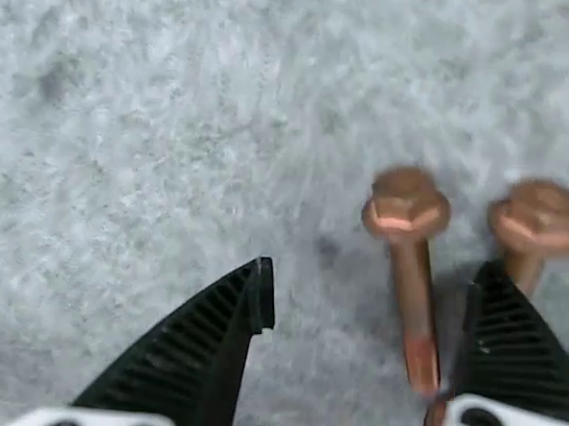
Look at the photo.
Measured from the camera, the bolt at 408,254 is 0.122 m away.
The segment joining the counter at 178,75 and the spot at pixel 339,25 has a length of 0.040 m.
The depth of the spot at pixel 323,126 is 0.115 m.
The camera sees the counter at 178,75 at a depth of 0.114 m.
